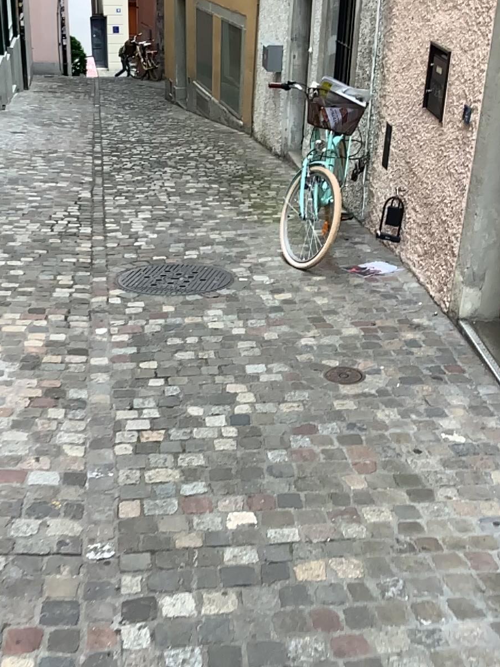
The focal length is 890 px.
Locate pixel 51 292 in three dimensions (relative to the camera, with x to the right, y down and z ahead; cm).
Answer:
(-107, -22, 484)

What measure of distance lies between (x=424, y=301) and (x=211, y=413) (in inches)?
67.1

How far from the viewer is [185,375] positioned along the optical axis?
3.91 m

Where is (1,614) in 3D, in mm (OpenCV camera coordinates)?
(-657, 745, 2350)

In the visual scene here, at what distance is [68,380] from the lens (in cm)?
383

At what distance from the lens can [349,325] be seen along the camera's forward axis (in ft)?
14.7

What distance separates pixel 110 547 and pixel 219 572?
353 millimetres

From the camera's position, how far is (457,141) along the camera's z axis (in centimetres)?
442

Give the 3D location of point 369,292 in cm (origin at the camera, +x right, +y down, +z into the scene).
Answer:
(66, -23, 492)

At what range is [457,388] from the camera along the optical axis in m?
3.80

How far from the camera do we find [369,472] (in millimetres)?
3154

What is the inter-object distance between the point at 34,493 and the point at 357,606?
115 cm

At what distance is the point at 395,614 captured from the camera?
2396mm

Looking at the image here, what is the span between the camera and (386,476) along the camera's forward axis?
3.13 m

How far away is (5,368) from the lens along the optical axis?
390 centimetres
